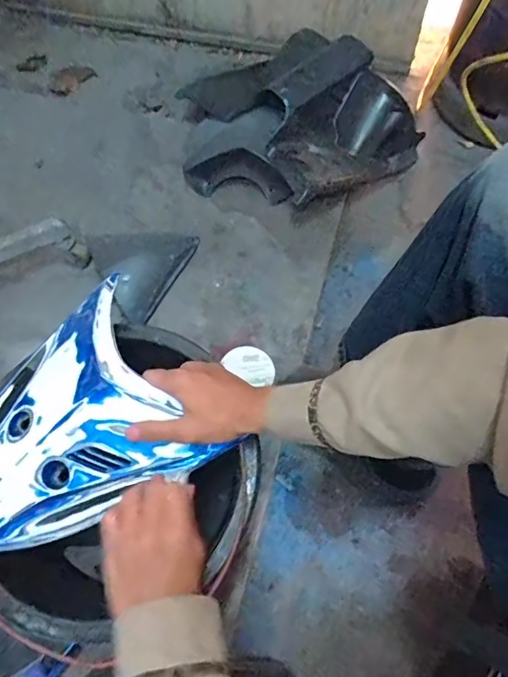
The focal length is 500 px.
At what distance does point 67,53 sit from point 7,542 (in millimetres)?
1137

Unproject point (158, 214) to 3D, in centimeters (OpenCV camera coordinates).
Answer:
(-19.0, -24.6, 98.8)

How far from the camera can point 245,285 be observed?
0.894 metres

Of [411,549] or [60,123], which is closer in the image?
[411,549]

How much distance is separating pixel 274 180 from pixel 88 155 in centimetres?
40.5

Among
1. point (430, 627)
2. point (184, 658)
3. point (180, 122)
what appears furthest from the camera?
point (180, 122)

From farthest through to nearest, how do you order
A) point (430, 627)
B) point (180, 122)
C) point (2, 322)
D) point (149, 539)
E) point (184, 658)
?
point (180, 122) > point (2, 322) > point (430, 627) > point (149, 539) > point (184, 658)

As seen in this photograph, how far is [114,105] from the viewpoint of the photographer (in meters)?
1.117

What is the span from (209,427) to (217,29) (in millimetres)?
1040

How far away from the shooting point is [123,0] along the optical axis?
1161mm

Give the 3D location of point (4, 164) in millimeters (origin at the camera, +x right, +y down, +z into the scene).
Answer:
(-526, -368, 1051)

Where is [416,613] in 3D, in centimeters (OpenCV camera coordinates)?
(23.5, 39.7, 72.0)

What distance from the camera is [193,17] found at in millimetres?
1145

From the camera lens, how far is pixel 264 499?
0.778 meters

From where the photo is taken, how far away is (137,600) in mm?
406

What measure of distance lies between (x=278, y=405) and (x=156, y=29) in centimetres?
111.4

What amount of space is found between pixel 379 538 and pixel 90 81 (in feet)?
3.749

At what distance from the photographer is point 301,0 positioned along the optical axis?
3.453 ft

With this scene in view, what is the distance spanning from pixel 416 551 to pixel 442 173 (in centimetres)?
73.3

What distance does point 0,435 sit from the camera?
53.8 centimetres

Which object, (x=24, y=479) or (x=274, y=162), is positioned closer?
(x=24, y=479)

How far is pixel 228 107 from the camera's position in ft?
3.171
